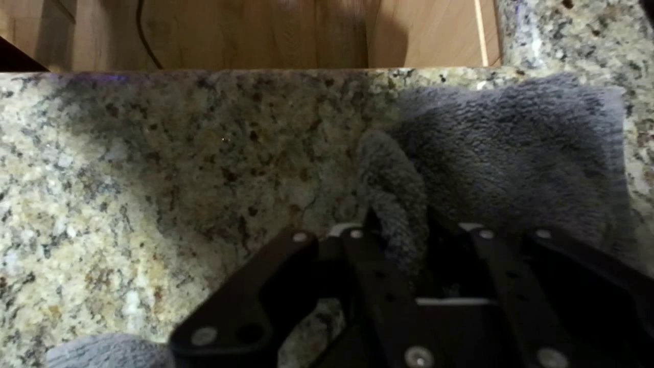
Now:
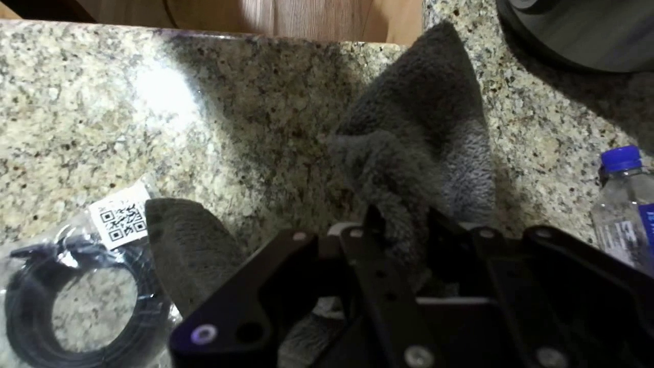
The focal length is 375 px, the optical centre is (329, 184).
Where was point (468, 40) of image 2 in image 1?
[595, 49]
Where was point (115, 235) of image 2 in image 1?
out of view
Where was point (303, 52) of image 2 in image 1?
[302, 96]
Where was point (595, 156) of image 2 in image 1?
out of view
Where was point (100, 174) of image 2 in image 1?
out of view
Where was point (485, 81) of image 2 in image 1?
[639, 121]
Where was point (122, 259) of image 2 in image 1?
out of view
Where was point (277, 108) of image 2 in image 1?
[261, 207]
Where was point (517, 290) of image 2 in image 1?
on the gripper
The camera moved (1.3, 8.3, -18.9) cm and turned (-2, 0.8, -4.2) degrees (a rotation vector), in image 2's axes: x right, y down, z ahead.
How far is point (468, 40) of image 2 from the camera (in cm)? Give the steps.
Match in image 1: (595, 49)
Lens distortion: small
Corrected for the turn = (595, 49) rotated by (2, -0.8, 4.2) degrees = (600, 55)
Parallax in x = 600 − 468 = 132 px
Pixels from centre = 600 − 329 = 271 px
Depth = (focal length × move right − pixels from centre × move ahead) / parallax = (375 × 1.3 − 271 × (-18.9)) / 132 = (487.5 − (-5121.9)) / 132 = 5609.4 / 132 = 42.5 cm
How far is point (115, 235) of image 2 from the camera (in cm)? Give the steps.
Match in image 1: out of view, so can't triangulate
Estimated depth ≈ 35.5 cm
